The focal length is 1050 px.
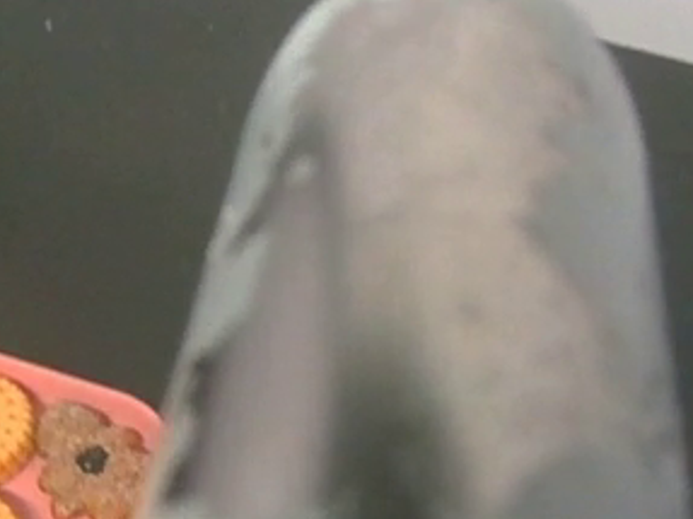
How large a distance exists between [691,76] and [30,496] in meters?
0.39

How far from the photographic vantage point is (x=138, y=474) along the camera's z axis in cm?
35.6

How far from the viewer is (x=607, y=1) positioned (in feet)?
1.87

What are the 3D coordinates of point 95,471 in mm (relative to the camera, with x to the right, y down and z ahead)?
(-86, 73, 358)

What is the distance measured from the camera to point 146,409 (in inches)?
14.65

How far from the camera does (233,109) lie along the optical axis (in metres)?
0.51

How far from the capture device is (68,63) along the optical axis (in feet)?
1.75

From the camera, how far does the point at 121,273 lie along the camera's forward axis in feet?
1.43

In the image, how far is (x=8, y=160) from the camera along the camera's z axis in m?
0.48

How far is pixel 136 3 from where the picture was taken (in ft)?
1.89

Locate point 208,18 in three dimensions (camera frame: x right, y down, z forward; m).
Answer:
(-0.073, -0.129, 0.567)

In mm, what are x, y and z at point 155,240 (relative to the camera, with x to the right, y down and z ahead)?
(-81, -8, 450)

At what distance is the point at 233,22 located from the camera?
1.855 feet
